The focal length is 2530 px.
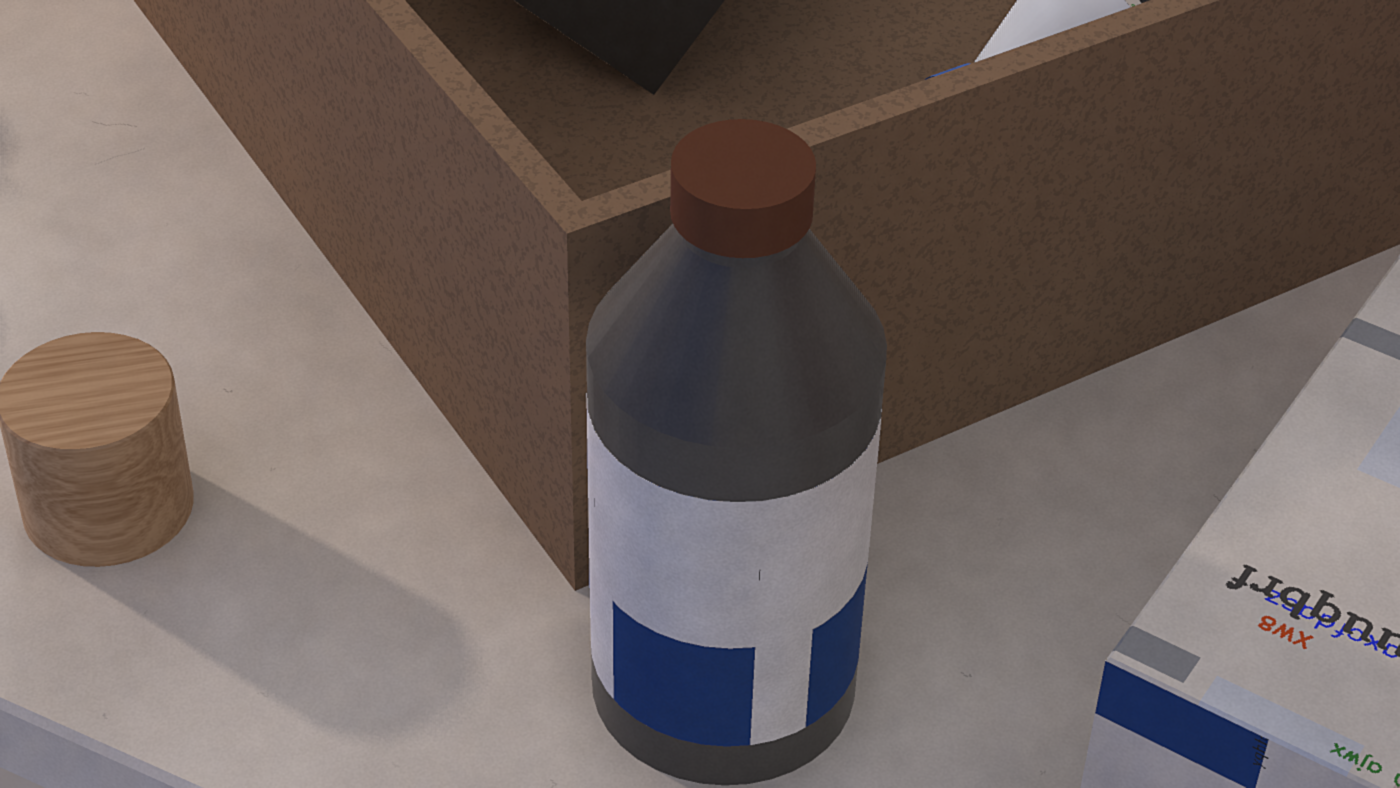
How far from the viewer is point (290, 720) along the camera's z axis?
0.62 metres

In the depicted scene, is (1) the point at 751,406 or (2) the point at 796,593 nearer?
(1) the point at 751,406

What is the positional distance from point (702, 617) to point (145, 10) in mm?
369

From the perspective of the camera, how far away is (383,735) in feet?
2.03

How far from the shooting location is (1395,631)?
0.55 metres

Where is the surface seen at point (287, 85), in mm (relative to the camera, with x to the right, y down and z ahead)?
(-118, -88, 723)

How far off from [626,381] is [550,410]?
8.7cm

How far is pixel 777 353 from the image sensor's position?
528mm

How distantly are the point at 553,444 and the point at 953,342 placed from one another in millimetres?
117

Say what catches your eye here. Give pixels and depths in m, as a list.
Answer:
- bottle (731, 471): 0.536 m

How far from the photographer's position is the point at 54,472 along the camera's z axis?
633 millimetres

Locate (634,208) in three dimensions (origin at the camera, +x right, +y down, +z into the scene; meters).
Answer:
(-0.015, -0.043, 0.579)

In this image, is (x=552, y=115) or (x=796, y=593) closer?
(x=796, y=593)

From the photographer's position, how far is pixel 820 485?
546 millimetres

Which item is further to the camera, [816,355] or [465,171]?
[465,171]

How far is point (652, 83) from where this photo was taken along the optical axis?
0.80 m

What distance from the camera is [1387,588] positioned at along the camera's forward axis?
55.9 centimetres

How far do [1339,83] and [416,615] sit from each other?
11.44 inches
